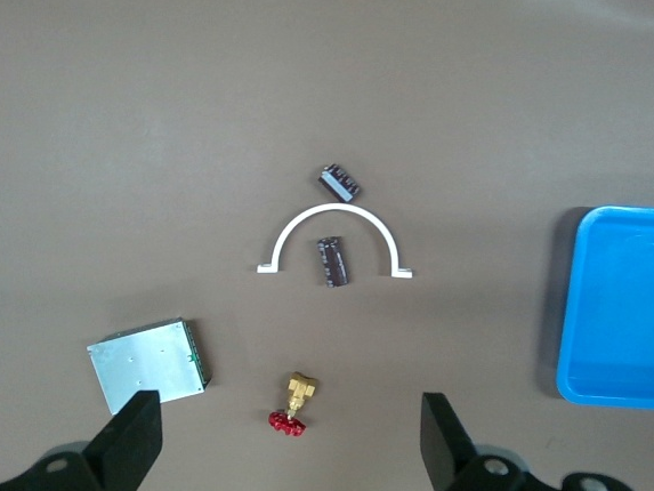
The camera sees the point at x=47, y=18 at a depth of 21.5 inches.
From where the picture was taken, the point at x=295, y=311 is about 23.5 inches away.
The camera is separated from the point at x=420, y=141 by 22.5 inches.
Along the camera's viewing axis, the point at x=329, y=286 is 22.4 inches out.
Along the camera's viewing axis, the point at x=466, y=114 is 22.4 inches out.
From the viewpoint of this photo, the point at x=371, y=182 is 22.7 inches away.
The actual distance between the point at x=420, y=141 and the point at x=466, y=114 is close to 2.6 inches.
